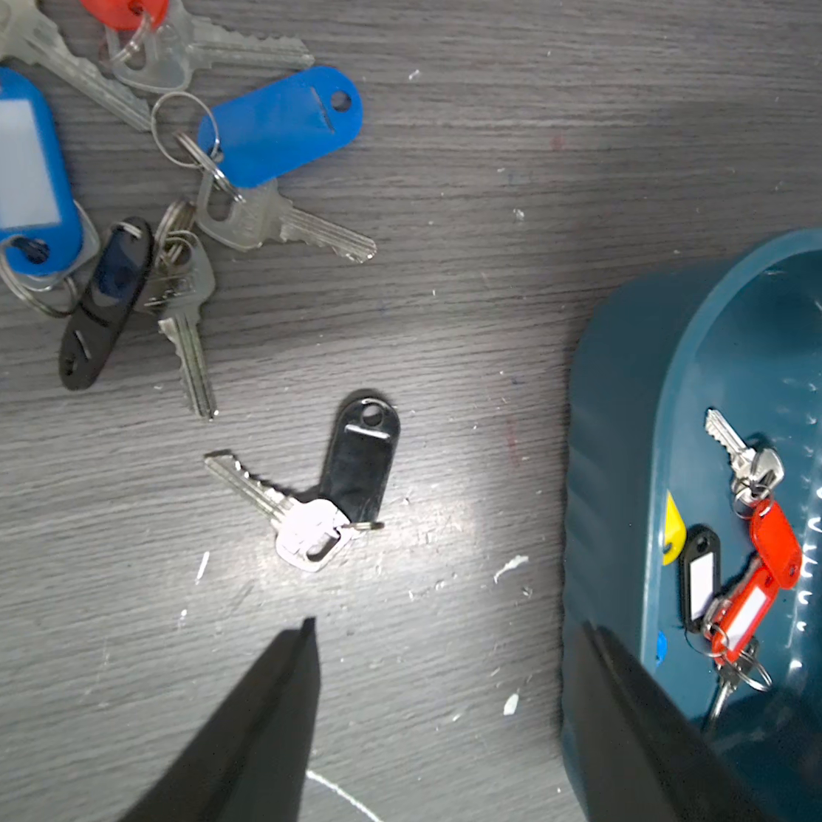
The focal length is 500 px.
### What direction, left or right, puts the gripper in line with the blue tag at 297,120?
left

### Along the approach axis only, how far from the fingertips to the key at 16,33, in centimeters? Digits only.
8.5

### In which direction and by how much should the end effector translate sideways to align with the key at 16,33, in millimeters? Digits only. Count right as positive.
-105

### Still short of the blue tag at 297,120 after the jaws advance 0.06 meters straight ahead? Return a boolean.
true

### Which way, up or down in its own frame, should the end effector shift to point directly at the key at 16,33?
up

